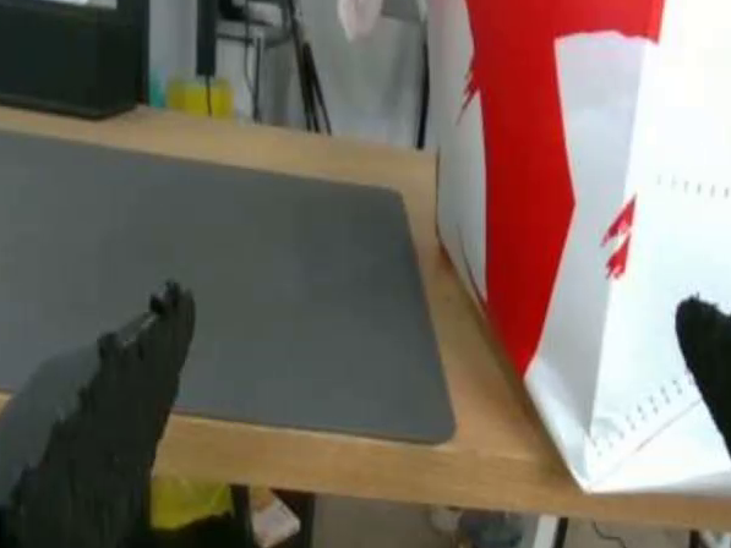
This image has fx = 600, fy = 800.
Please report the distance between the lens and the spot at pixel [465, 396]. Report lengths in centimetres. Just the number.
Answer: 29.2
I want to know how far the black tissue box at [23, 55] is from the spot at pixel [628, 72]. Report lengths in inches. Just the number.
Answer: 27.4
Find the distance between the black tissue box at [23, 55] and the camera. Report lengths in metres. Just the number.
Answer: 0.693
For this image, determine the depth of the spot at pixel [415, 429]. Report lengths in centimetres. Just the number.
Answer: 26.3
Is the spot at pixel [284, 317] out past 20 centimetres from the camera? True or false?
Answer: true
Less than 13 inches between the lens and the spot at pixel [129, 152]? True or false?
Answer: false
